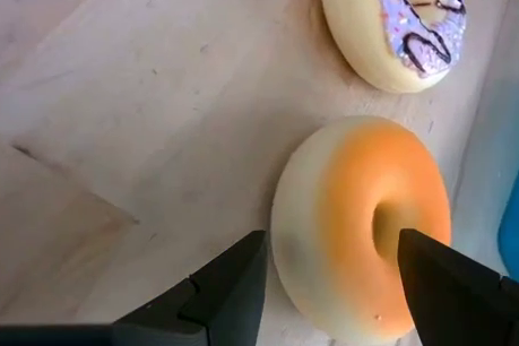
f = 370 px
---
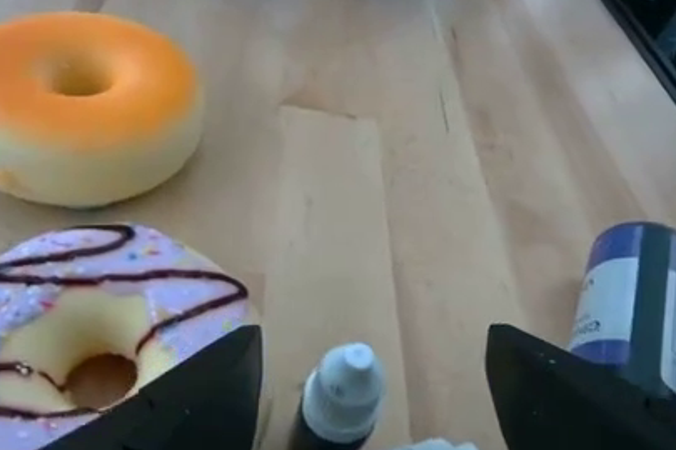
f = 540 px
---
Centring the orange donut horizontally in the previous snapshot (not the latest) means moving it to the left.
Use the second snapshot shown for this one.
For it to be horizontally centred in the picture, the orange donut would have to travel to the right.
